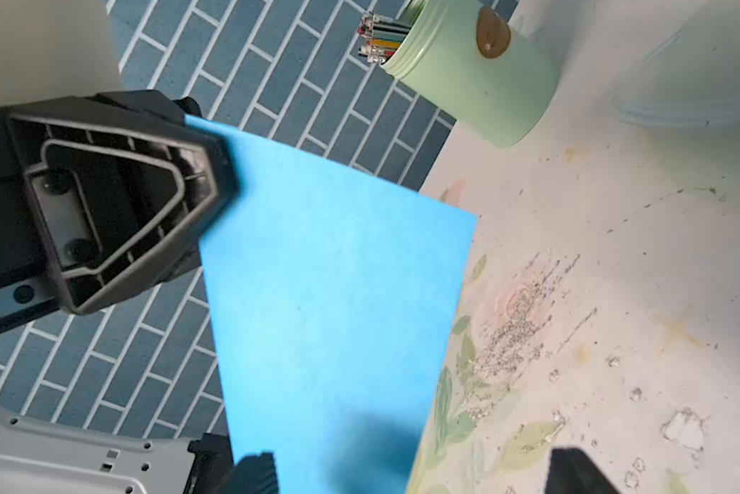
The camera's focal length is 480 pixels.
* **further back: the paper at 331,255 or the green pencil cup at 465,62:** the green pencil cup
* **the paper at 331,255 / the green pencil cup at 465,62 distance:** 14.6 in
